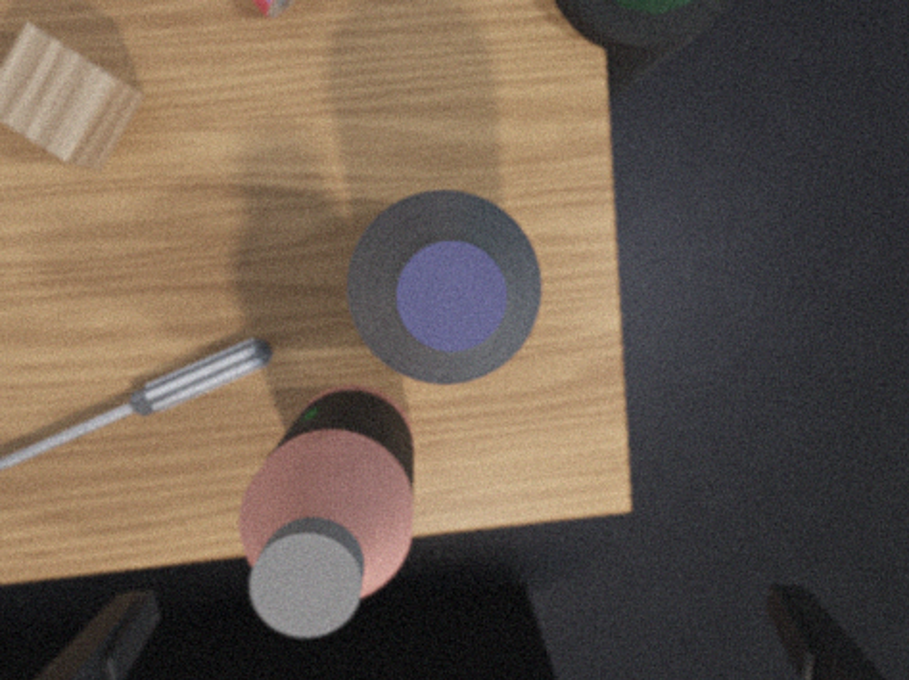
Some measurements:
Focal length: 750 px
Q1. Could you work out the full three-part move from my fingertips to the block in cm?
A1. left 16.1, then up 6.8, then forward 21.4

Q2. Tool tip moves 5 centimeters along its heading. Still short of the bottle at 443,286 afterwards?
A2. Yes

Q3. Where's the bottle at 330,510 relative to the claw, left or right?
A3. left

